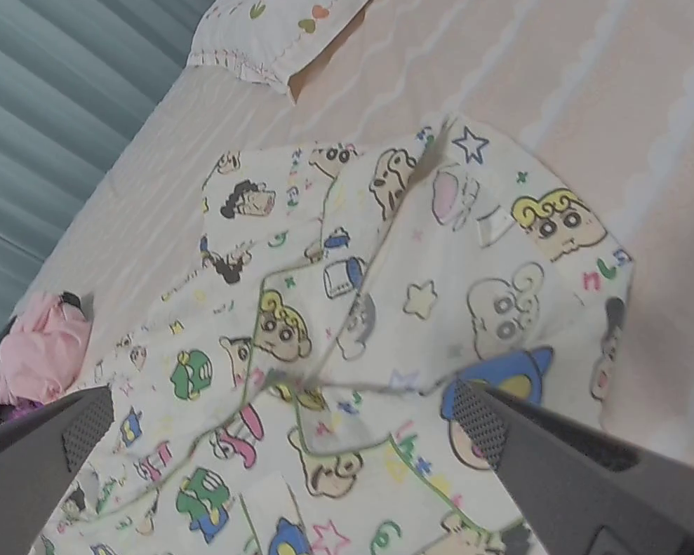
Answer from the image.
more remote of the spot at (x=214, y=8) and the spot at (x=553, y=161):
spot at (x=214, y=8)
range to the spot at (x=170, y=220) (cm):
48
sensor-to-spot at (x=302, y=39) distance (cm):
38
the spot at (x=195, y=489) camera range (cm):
23
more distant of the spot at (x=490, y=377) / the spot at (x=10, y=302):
spot at (x=10, y=302)
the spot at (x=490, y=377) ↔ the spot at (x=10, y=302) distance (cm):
213
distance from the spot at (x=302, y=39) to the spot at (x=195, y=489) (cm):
47
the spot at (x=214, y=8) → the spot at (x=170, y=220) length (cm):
60
